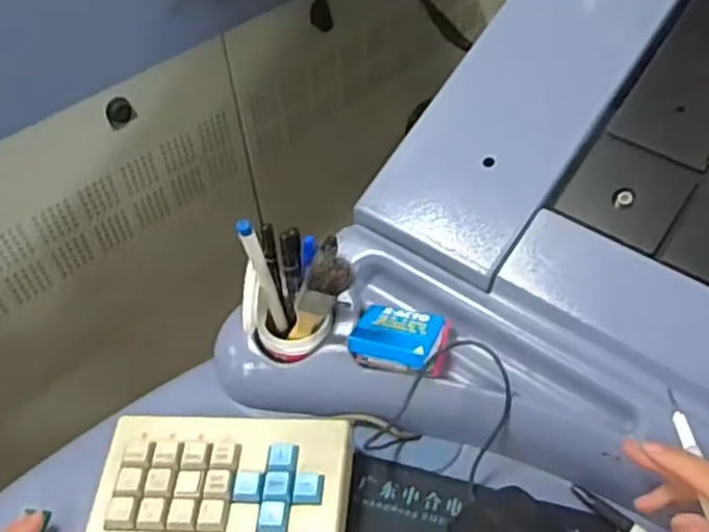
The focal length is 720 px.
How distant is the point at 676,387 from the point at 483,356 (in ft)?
0.419

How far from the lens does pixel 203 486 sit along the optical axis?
18.22 inches

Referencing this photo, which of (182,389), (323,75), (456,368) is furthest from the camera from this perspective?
(323,75)

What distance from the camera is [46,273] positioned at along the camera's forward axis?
37.41 inches

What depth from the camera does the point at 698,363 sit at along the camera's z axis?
438 mm

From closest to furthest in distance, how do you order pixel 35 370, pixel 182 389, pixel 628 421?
1. pixel 628 421
2. pixel 182 389
3. pixel 35 370

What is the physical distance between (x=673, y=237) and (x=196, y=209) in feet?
2.477

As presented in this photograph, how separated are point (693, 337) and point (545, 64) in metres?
0.242

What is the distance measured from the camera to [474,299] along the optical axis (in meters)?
0.508

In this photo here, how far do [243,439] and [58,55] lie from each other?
1.652ft

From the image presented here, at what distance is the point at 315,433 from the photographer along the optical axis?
47.7cm

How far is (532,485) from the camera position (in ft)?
1.543

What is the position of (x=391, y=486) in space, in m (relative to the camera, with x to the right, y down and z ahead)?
(0.026, 0.150, 0.485)

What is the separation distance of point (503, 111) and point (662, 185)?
0.439 ft

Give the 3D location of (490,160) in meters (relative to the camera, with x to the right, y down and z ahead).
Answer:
(0.105, -0.080, 0.542)

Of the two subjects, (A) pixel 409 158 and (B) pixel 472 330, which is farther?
(A) pixel 409 158

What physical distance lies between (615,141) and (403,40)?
725mm

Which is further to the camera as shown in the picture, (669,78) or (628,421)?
(669,78)

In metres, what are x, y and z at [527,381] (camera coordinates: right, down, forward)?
(0.118, 0.079, 0.480)

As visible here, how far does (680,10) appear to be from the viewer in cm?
54.4

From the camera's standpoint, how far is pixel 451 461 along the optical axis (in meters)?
0.495

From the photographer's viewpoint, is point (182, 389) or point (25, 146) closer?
point (182, 389)

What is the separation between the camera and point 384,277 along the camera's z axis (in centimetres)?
53.6
